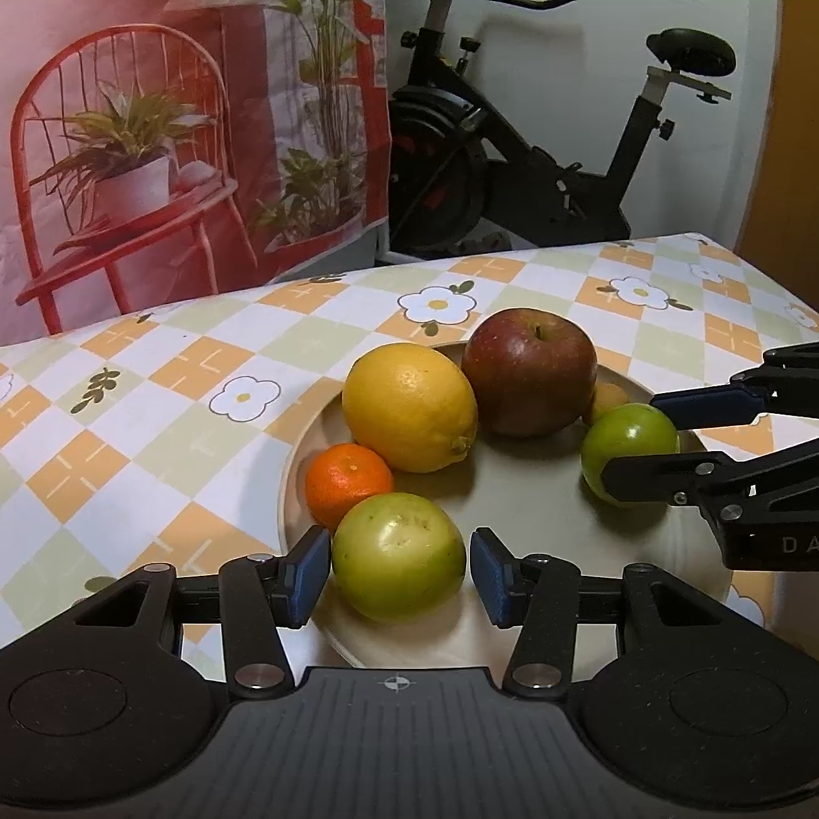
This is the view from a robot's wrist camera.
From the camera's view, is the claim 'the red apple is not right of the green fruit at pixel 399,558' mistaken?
yes
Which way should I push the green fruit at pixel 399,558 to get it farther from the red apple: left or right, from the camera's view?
left
